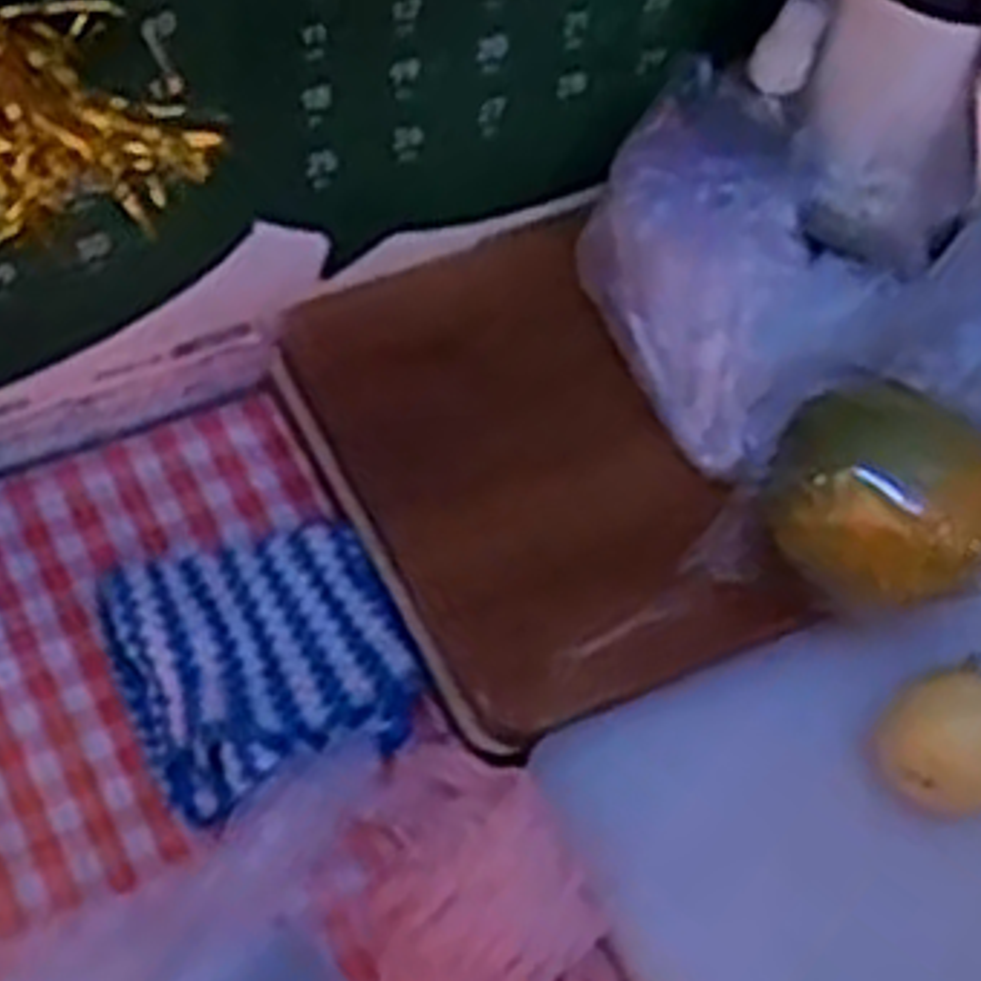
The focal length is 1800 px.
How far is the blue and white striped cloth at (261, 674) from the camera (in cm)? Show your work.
Edges: (130, 719), (396, 607)
Actual size ≈ 11.4 cm
Size in the image = √((396 − 130)² + (719 − 607)²) = 289 px
Depth = focal length × actual size / size in the image = 1800 × 11.4 / 289 = 71.0 cm
